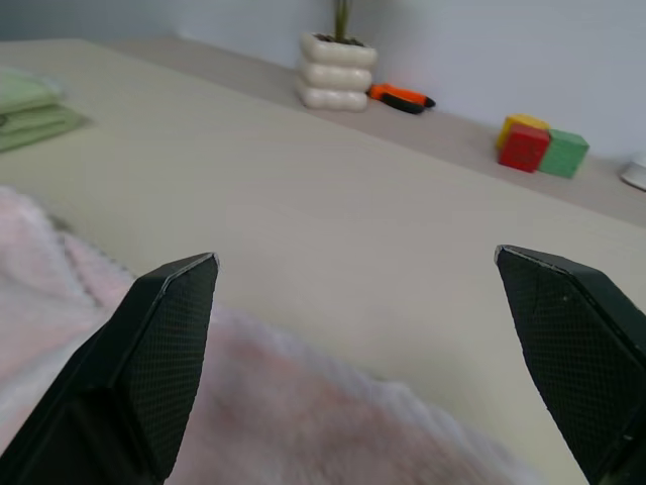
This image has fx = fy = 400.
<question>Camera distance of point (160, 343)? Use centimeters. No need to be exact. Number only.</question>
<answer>7</answer>
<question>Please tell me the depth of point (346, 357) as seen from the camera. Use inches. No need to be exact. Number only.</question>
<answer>7</answer>
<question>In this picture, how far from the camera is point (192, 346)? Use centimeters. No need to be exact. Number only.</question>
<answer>8</answer>
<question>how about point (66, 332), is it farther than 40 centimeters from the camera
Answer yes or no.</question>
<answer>no</answer>
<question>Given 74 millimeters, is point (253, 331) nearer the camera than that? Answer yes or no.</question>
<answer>no</answer>
